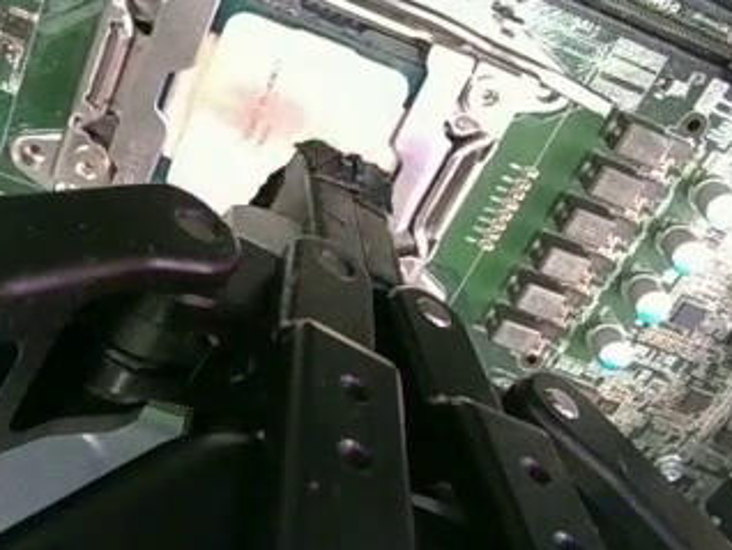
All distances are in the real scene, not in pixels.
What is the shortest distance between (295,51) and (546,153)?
5.9 centimetres

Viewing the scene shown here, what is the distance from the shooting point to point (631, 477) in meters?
0.112

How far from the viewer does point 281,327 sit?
10.1 centimetres

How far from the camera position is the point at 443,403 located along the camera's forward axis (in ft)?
0.345

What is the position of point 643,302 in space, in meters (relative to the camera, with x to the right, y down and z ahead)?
(0.061, 0.006, 0.210)

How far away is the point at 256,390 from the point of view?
97mm

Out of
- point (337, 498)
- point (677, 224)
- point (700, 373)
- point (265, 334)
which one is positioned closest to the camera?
point (337, 498)

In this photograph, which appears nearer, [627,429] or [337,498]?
[337,498]

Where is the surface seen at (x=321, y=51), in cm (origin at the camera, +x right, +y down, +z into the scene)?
(-0.9, -4.3, 17.5)

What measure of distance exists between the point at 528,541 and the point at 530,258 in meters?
0.131

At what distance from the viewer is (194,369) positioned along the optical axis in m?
0.109

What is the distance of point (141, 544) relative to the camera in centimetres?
7.1

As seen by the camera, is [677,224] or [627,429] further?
[627,429]

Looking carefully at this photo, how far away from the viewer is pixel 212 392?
0.358 feet

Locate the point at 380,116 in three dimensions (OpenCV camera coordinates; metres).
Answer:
(0.003, -0.032, 0.184)

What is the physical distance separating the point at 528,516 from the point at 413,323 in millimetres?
38

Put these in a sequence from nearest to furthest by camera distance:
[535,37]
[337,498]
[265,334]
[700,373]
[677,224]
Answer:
[337,498]
[265,334]
[535,37]
[677,224]
[700,373]

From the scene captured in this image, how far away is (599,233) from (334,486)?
138 millimetres

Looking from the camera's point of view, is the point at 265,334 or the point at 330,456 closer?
the point at 330,456

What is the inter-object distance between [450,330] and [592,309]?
0.342 feet

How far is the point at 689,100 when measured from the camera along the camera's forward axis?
194 mm

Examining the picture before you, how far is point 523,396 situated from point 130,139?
0.102 metres

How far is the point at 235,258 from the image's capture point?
109mm
